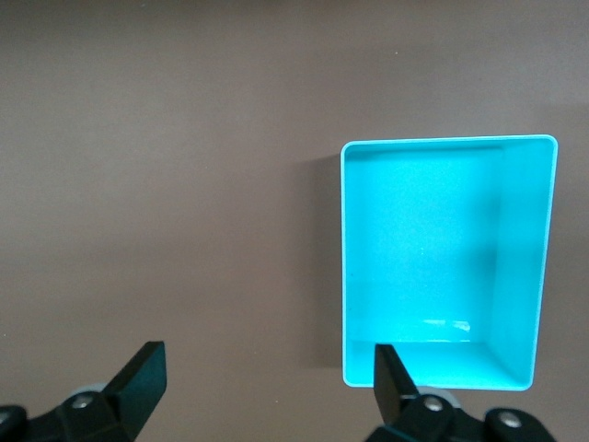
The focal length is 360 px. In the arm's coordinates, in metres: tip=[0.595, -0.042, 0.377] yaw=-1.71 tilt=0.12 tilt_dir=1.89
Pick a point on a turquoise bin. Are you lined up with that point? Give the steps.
Turquoise bin: at (446, 215)
Going straight down, the gripper lands at: (313, 219)
Offset right in the image ≈ 0.193 m
Offset up in the image ≈ 0.006 m
Image right, in the arm's axes = (cos(yaw), sin(yaw)) = (cos(-1.71), sin(-1.71)) = (-0.139, -0.990)
Image up, in the arm's axes = (-sin(yaw), cos(yaw)) = (0.990, -0.139)
Move = offset right · image right + offset up · image up = 0.193 · (-0.139, -0.990) + 0.006 · (0.990, -0.139) = (-0.021, -0.192) m
Goal = tip + move = (0.595, -0.042) + (-0.021, -0.192) = (0.574, -0.234) m
Length of the move = √((-0.021)² + (-0.192)²) = 0.193 m
Lined up (within 0.02 m)? 0.193 ≥ 0.02, so no
